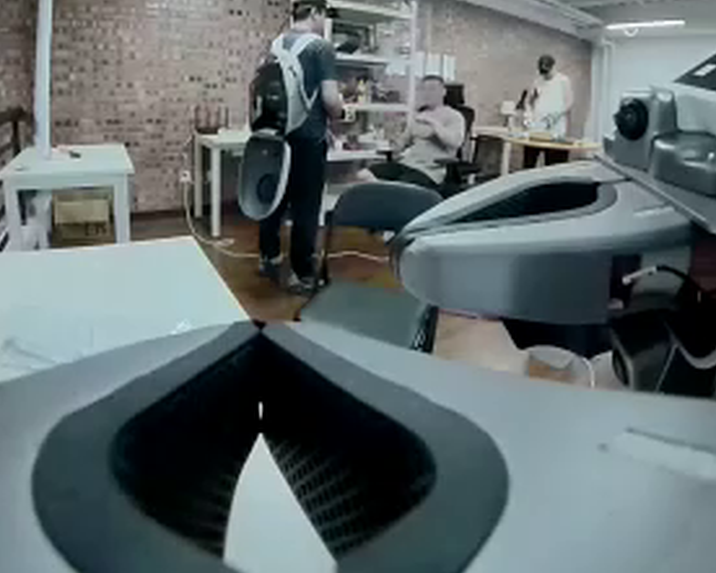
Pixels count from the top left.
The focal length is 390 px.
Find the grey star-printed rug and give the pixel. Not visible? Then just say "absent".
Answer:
absent
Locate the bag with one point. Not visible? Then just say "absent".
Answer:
column 6, row 348
